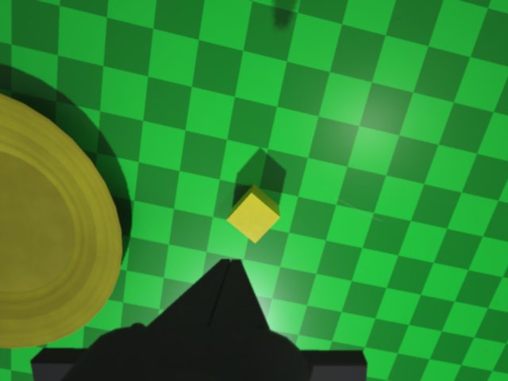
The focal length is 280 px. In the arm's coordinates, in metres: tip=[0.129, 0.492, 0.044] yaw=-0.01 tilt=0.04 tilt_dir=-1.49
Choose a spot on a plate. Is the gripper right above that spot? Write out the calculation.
Plate: at (17, 224)
Spot straight below the gripper: (247, 208)
Error right in the image ≈ -0.232 m
Error up in the image ≈ -0.028 m
Image right, in the arm's axes = (cos(yaw), sin(yaw)) = (cos(-0.01), sin(-0.01)) = (1.000, -0.010)
Image up, in the arm's axes = (-sin(yaw), cos(yaw)) = (0.010, 1.000)
Move = error right · image right + error up · image up = -0.232 · (1.000, -0.010) + (-0.028) · (0.010, 1.000) = (-0.232, -0.026) m
Goal = tip + move = (0.129, 0.492) + (-0.232, -0.026) = (-0.103, 0.466) m
Length of the move = √((-0.232)² + (-0.026)²) = 0.233 m
Lined up (within 0.02 m)? 0.233 ≥ 0.02, so no
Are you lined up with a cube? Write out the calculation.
Cube: at (254, 213)
Spot straight below the gripper: (247, 208)
Error right in the image ≈ 0.006 m
Error up in the image ≈ -0.005 m
Image right, in the arm's axes = (cos(yaw), sin(yaw)) = (cos(-0.01), sin(-0.01)) = (1.000, -0.010)
Image up, in the arm's axes = (-sin(yaw), cos(yaw)) = (0.010, 1.000)
Move = error right · image right + error up · image up = 0.006 · (1.000, -0.010) + (-0.005) · (0.010, 1.000) = (0.006, -0.005) m
Goal = tip + move = (0.129, 0.492) + (0.006, -0.005) = (0.135, 0.487) m
Length of the move = √(0.006² + (-0.005)²) = 0.008 m
Lined up (within 0.02 m)? 0.008 < 0.02, so yes
